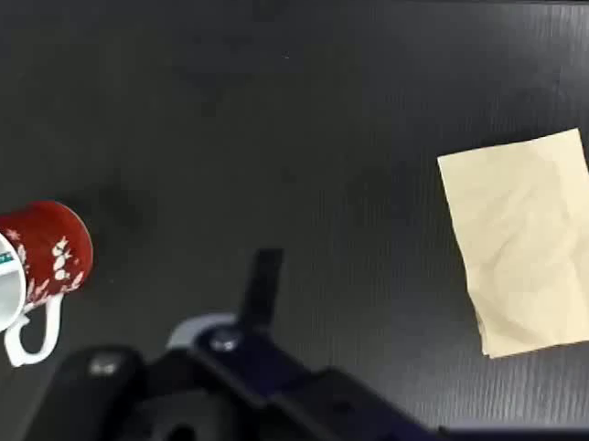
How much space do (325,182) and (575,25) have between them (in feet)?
0.736

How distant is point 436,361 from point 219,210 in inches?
8.73

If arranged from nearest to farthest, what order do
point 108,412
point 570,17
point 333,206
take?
1. point 108,412
2. point 570,17
3. point 333,206

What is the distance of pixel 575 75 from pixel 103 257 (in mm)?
426

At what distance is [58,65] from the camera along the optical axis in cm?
58.6

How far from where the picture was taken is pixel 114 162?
592mm

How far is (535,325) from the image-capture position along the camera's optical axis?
0.531m

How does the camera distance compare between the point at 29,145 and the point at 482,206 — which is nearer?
the point at 482,206

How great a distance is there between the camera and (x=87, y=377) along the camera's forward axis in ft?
0.347

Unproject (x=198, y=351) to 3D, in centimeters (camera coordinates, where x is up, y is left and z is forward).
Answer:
(-2.2, 1.6, 11.5)

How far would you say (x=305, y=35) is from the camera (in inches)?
20.66

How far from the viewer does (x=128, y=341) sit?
63.1 cm

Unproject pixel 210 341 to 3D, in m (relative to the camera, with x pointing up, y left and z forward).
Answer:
(-0.020, 0.014, 0.116)

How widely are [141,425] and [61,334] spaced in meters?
0.584

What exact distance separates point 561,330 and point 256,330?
46.5cm

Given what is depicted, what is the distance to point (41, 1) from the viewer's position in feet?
1.886

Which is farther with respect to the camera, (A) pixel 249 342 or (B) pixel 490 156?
(B) pixel 490 156

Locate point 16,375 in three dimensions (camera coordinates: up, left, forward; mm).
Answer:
(-150, 269, 677)

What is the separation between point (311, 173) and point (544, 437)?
18.09 inches

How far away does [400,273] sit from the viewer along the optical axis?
547 mm

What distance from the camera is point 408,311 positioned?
0.552 m

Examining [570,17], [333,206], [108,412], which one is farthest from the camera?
[333,206]

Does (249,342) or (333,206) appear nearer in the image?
(249,342)
